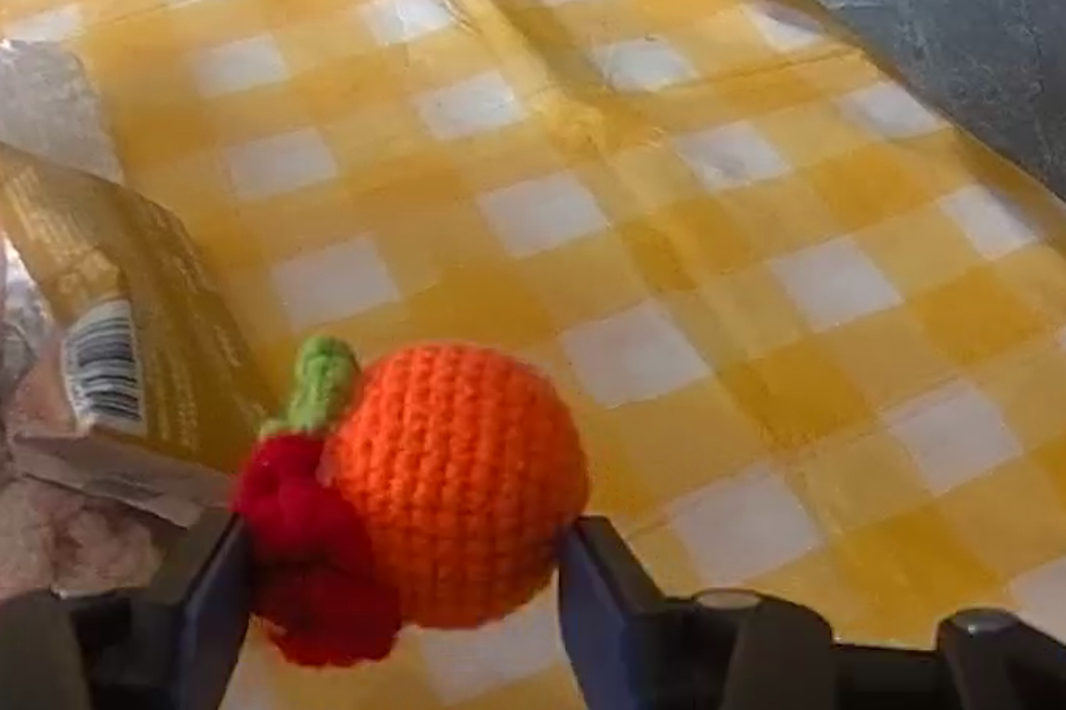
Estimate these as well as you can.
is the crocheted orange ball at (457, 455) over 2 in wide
No.
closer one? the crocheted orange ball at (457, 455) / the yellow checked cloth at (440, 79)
The crocheted orange ball.
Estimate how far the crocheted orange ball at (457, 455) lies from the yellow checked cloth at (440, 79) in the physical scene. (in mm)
249 mm.
